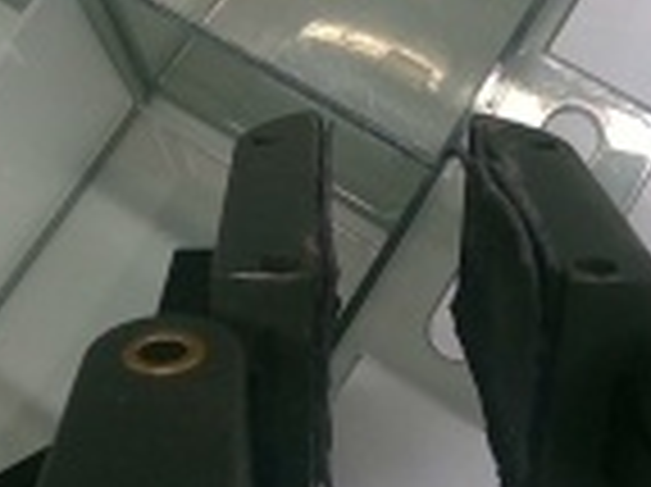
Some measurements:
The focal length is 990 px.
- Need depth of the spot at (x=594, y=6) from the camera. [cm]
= 15.4
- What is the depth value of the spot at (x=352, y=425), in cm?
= 14.0
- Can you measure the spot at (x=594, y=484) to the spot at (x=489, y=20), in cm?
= 8.8
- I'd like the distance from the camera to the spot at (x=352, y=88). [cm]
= 15.1
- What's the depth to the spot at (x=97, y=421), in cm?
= 6.4
